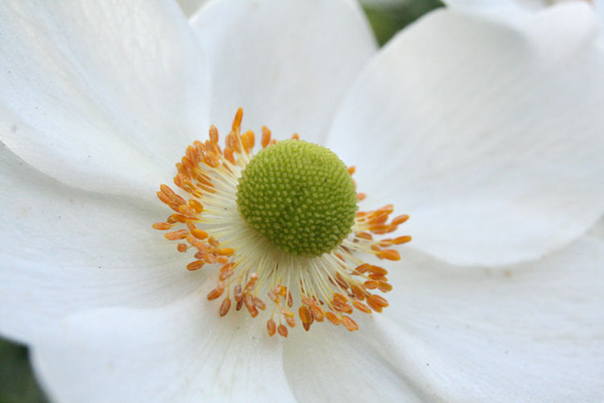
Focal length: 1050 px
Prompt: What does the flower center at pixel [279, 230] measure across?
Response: 1.9 cm

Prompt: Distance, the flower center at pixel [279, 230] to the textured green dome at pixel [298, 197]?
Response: 0.3 cm

